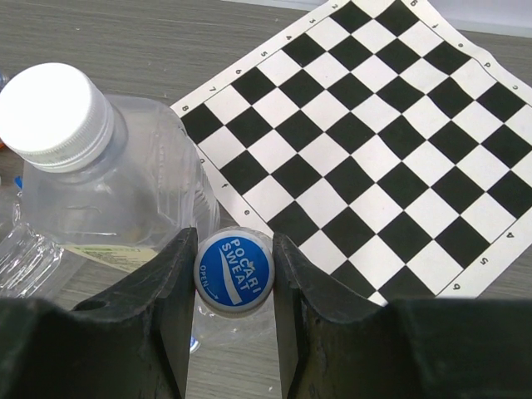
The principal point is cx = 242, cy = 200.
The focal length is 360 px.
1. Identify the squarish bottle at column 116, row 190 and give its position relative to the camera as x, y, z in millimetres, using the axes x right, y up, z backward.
(-56, 4, -159)
